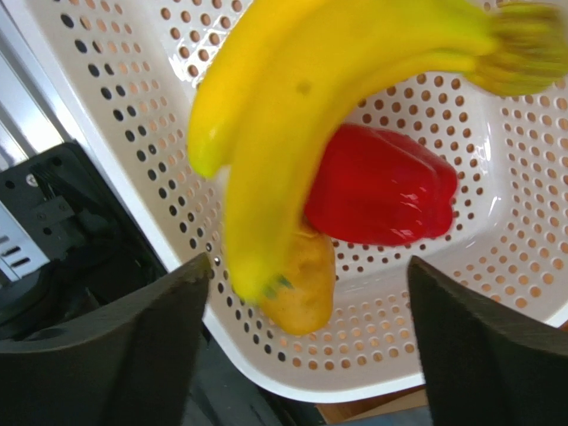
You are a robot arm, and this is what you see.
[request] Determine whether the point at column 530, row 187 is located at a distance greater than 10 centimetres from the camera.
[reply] yes
